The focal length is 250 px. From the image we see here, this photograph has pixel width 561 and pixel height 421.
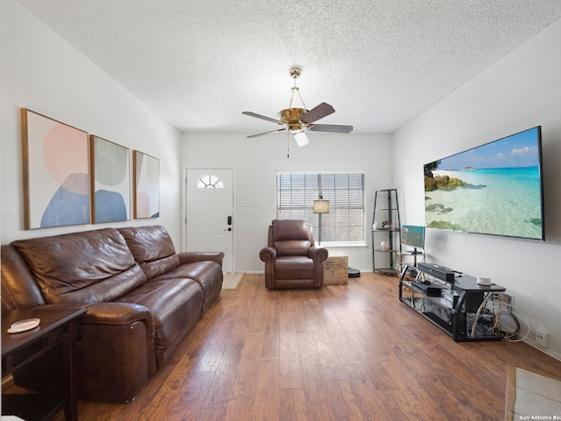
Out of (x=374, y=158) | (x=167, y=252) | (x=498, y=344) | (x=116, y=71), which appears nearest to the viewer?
(x=498, y=344)

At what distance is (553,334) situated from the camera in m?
2.01

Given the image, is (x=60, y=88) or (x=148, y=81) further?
(x=148, y=81)

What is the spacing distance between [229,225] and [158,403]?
350 cm

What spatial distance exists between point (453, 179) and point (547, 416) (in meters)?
2.27

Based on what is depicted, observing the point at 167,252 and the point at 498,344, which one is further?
the point at 167,252

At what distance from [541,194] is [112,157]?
4.12 m

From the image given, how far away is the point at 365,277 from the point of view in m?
4.56

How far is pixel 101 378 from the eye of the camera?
63.6 inches

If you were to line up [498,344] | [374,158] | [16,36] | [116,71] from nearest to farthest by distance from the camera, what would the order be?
[16,36] < [498,344] < [116,71] < [374,158]

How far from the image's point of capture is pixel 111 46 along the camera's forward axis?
2.41 m

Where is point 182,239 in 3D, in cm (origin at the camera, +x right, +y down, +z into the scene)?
(-190, 56, 502)

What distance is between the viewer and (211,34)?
86.3 inches

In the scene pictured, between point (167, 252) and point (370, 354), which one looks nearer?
point (370, 354)

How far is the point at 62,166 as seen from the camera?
7.36 feet

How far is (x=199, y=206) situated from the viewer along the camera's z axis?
5036 millimetres

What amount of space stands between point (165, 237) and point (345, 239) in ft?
11.1

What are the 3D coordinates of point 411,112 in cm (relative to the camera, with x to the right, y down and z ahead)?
(209, -155, 393)

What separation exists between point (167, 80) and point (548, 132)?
3800 millimetres

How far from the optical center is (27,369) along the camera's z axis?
1638 mm

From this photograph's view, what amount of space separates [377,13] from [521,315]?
9.65 feet

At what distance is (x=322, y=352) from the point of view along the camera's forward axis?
2168 mm

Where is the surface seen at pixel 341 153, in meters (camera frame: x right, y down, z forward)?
(1.24, -1.15, 5.02)
